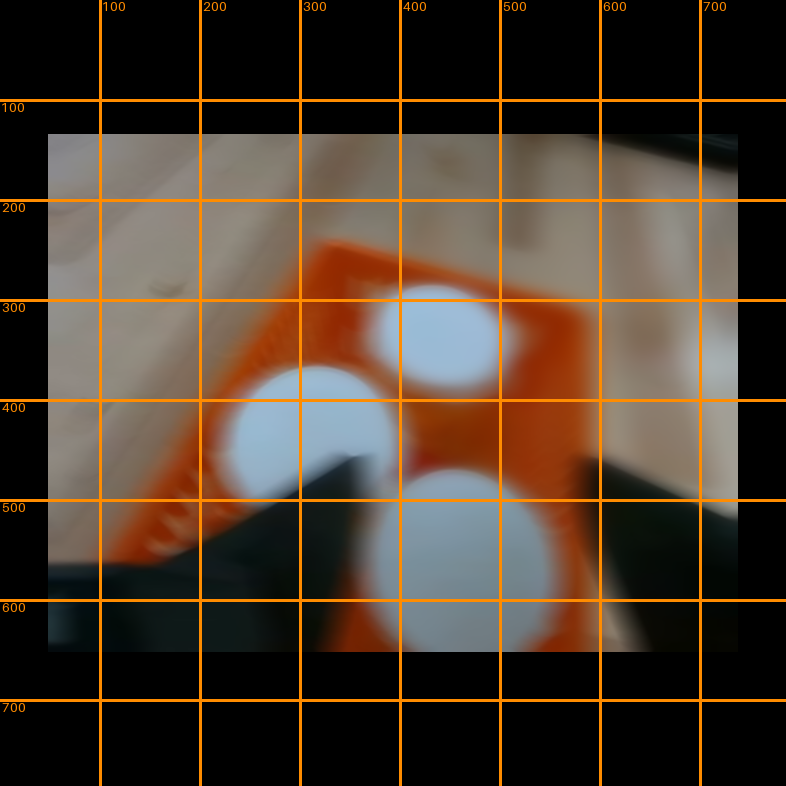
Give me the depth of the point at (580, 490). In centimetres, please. It's 10.1 cm away.
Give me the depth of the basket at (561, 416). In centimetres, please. The depth is 16.0 cm.
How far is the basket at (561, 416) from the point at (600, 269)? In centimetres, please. Close to 18.2 cm.
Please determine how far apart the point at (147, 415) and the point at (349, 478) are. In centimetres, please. Estimated: 13.8 cm.
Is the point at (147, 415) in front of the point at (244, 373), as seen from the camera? no
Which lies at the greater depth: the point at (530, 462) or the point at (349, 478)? Probably the point at (530, 462).
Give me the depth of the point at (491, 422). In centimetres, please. About 20.3 cm.
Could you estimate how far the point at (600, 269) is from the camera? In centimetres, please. It's about 29.8 cm away.
